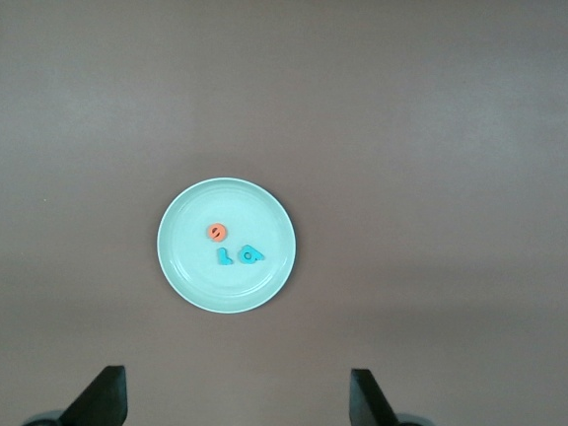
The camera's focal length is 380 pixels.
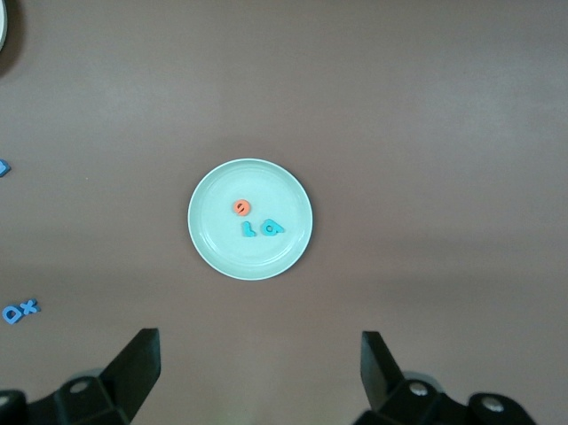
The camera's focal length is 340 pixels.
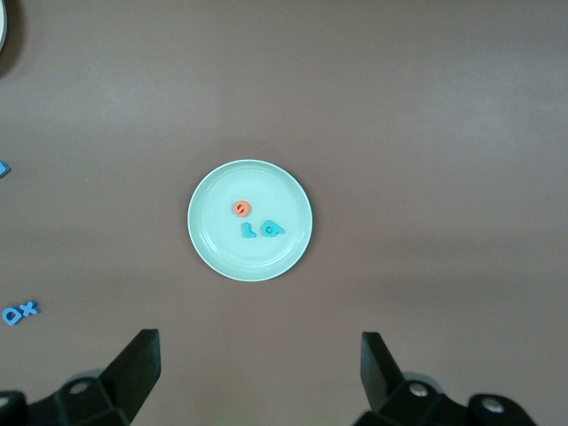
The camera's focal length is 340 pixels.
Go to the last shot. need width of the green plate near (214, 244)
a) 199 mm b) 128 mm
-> a
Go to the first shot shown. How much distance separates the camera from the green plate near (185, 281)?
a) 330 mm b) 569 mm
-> b
